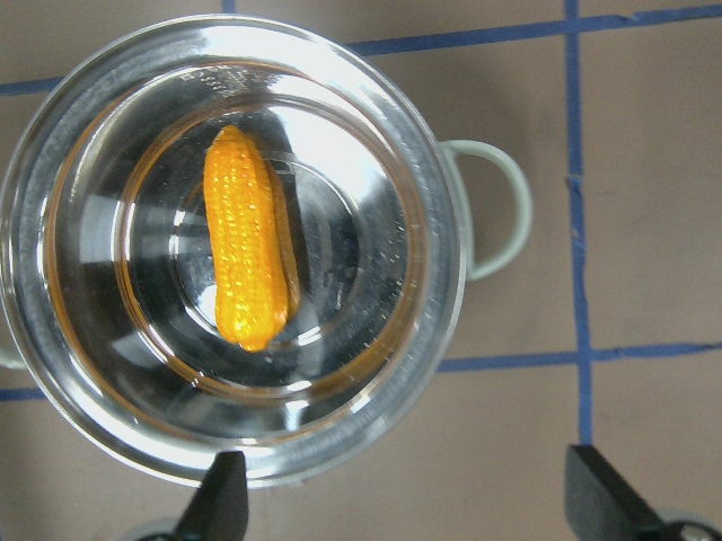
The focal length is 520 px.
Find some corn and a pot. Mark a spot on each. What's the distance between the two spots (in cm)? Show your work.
Corn: pixel (256, 275), depth ≈ 31.4 cm
Pot: pixel (108, 282), depth ≈ 31.3 cm
Offset in the image plane ≈ 8.8 cm
Depth offset = 31.4 - 31.3 = 0.1 cm
Distance = √(offset in the image plane² + depth offset²) = √(8.8² + 0.1²) = 8.8 cm
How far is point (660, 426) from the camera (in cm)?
38.6
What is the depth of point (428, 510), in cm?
40.5
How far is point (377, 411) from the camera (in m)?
0.27
